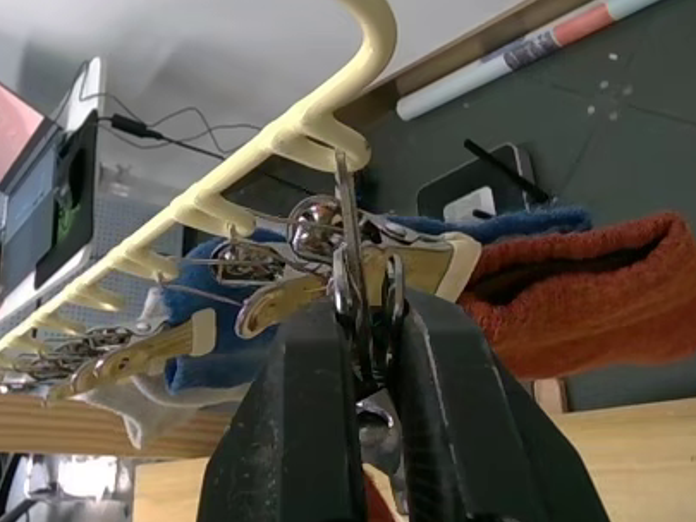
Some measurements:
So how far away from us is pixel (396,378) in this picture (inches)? About 3.7 inches from the camera.
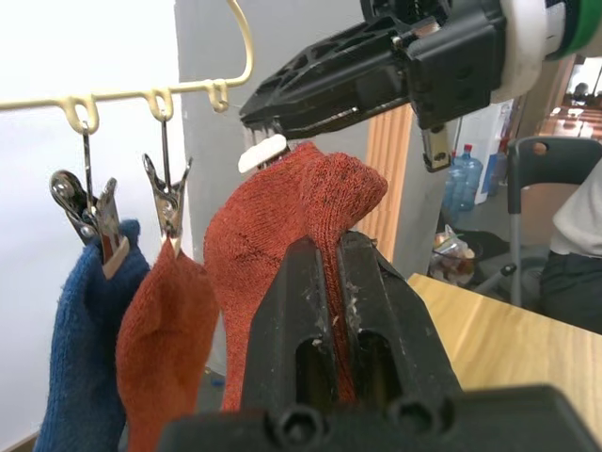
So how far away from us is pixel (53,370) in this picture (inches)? About 6.0 inches from the camera.
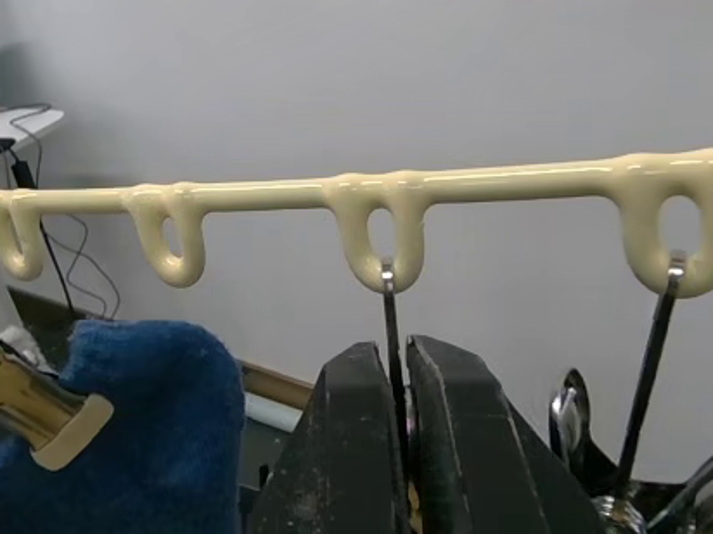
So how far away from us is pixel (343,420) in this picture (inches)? About 2.9 inches from the camera.
